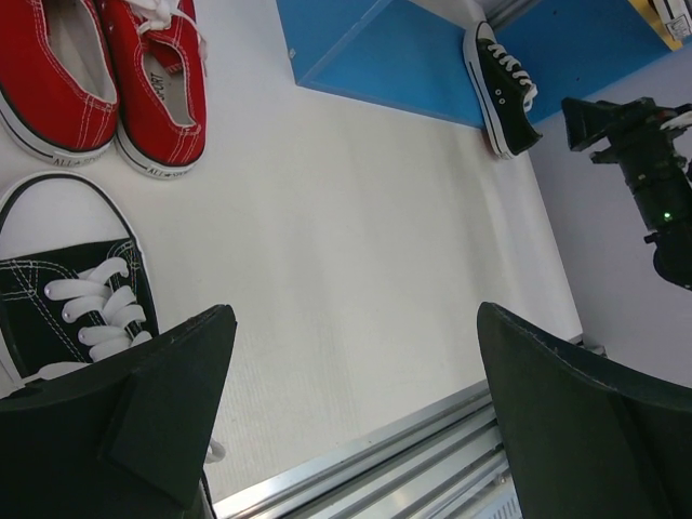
Prompt: Guess how far the black shoe at (76, 304) is from the lens.
Response: 233 millimetres

Prompt: What depth does the camera see the surface at (340, 182) at?
Response: 471 millimetres

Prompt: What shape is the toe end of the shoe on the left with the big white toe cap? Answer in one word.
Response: Rounded

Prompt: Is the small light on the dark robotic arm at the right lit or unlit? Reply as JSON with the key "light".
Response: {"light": "lit"}

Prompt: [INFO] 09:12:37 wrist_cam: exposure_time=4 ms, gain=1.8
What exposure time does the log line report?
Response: 4 ms

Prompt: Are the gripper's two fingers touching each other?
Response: No, there is a wide gap between the two fingers.

Prompt: Between the surface at (343, 484) and the black shoe at (76, 304), how far is it?
Response: 275 millimetres

Prompt: How far is the surface at (340, 182) to the surface at (654, 158)?
Response: 379 millimetres

